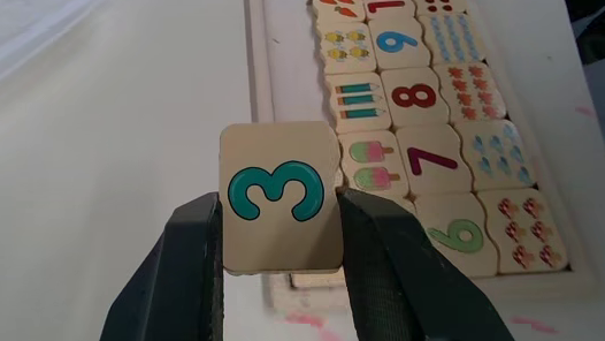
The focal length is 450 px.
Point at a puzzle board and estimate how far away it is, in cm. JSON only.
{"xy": [381, 53], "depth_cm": 24.0}
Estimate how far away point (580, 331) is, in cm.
17.3
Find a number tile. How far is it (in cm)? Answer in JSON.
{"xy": [521, 227], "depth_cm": 19.0}
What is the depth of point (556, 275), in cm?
18.2
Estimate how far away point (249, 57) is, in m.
0.254
